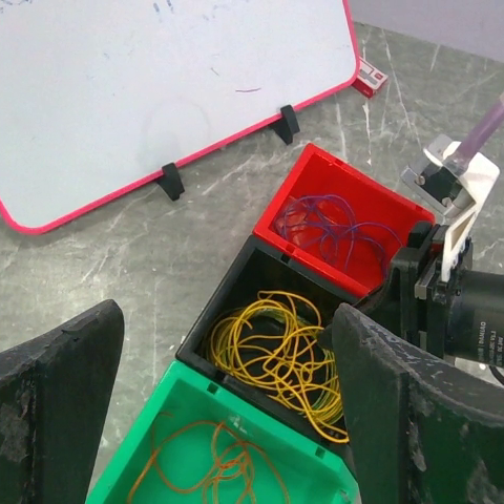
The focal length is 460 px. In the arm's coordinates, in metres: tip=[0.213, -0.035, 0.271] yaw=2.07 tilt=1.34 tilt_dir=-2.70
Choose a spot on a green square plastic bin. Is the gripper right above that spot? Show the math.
Green square plastic bin: at (189, 399)
Where the gripper would land: (171, 393)
Offset right in the picture: about 0.017 m
Offset up in the picture: about 0.002 m
Picture right, in the arm's axes = (cos(yaw), sin(yaw)) = (cos(2.07), sin(2.07)) = (-0.479, 0.878)
Picture up, in the arm's axes = (-sin(yaw), cos(yaw)) = (-0.878, -0.479)
Move = offset right * picture right + offset up * picture up = 0.017 * (-0.479, 0.878) + 0.002 * (-0.878, -0.479) = (-0.010, 0.014) m
Goal = tip + move = (0.213, -0.035) + (-0.010, 0.014) = (0.203, -0.021) m
Length of the move = sqrt((-0.010)^2 + 0.014^2) = 0.017 m
Lined up (within 0.02 m)? 0.017 < 0.02, so yes
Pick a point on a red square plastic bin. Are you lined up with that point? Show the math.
Red square plastic bin: at (329, 200)
Where the gripper would land: (171, 393)
Offset right in the picture: about 0.141 m
Offset up in the picture: about 0.193 m
Picture right, in the arm's axes = (cos(yaw), sin(yaw)) = (cos(2.07), sin(2.07)) = (-0.479, 0.878)
Picture up, in the arm's axes = (-sin(yaw), cos(yaw)) = (-0.878, -0.479)
Move = offset right * picture right + offset up * picture up = 0.141 * (-0.479, 0.878) + 0.193 * (-0.878, -0.479) = (-0.237, 0.031) m
Goal = tip + move = (0.213, -0.035) + (-0.237, 0.031) = (-0.024, -0.004) m
Length of the move = sqrt((-0.237)^2 + 0.031^2) = 0.239 m
Lined up (within 0.02 m)? 0.239 >= 0.02, so no
